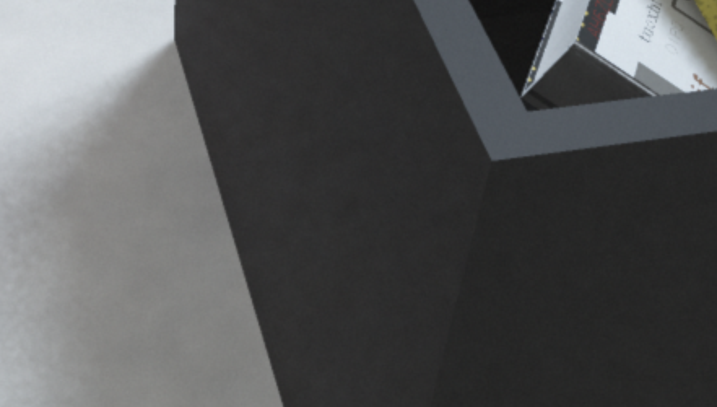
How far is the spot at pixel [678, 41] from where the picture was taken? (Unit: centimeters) about 47.1cm
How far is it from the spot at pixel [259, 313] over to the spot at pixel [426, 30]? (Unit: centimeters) about 23.5cm
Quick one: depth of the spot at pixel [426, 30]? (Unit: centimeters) about 28.4cm
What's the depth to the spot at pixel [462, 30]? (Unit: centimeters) about 28.5cm
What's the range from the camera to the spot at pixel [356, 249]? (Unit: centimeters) about 36.0cm
